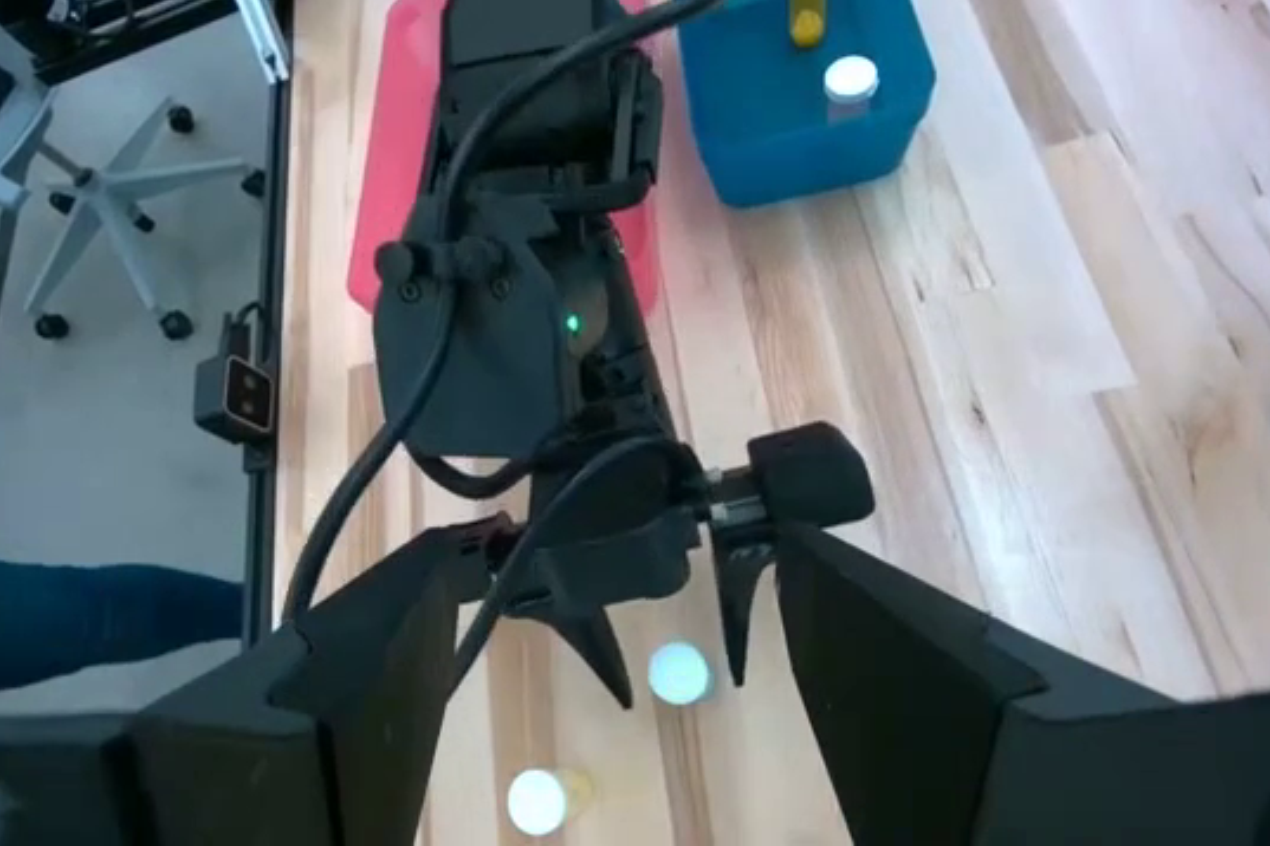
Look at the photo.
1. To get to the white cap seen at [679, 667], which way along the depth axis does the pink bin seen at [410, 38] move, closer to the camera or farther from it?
closer
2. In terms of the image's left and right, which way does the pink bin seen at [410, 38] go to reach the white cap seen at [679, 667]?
right
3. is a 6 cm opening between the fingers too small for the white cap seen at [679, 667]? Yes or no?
No.
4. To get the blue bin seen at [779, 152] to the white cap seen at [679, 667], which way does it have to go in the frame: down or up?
down
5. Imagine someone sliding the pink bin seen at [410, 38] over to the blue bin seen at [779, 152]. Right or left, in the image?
right
